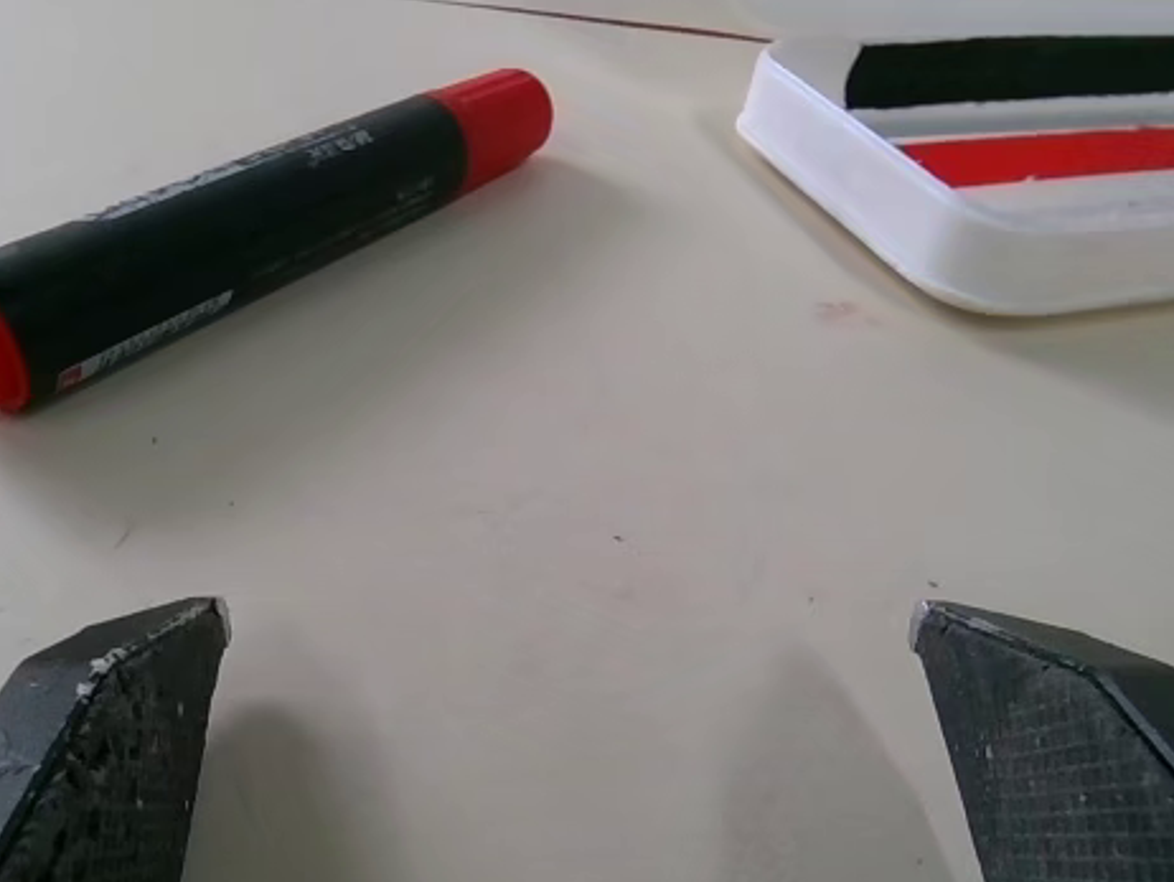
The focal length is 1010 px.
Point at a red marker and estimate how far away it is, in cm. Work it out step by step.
Location: (57, 308)
Edges: (213, 172), (261, 292)
Apparent span = √((261 - 213)² + (292 - 172)²) = 129 px
True span ≈ 1.8 cm
Depth = focal length · true span / apparent span = 1010 · 1.8 / 129 = 14.1 cm
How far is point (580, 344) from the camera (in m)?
0.156
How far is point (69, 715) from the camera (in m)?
0.069
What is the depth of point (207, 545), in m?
0.119
